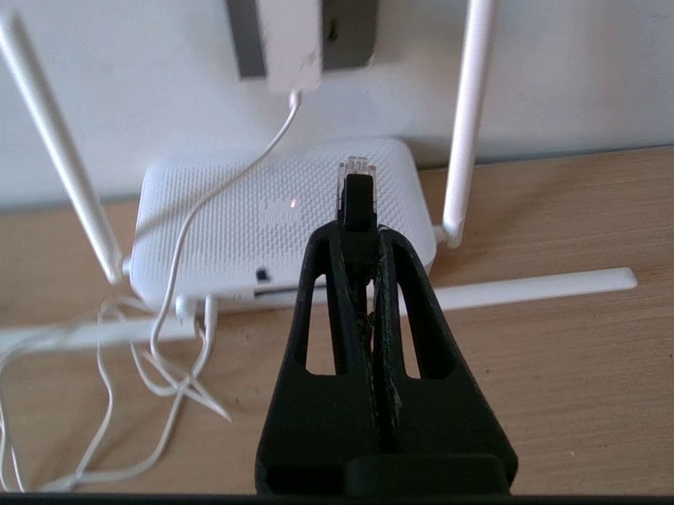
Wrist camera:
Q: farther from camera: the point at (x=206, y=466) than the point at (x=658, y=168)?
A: Nope.
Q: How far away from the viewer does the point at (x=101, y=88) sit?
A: Approximately 30.3 cm.
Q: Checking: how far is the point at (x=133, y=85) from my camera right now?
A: Approximately 30.5 cm.
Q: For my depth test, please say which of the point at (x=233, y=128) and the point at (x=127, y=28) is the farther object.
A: The point at (x=233, y=128).
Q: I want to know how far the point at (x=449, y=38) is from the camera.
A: Approximately 31.7 cm.
